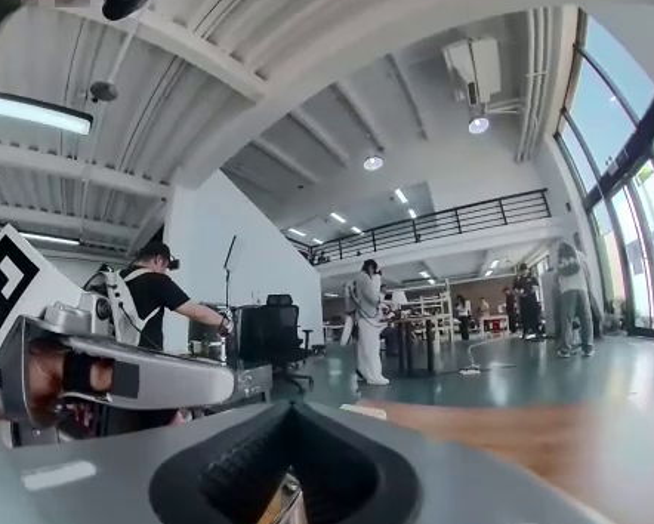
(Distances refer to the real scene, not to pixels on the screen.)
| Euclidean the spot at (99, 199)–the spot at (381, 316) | 4.35 m |
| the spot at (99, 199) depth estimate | 2.36 m |
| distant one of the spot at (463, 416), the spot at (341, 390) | The spot at (341, 390) |
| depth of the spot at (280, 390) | 2.29 m |
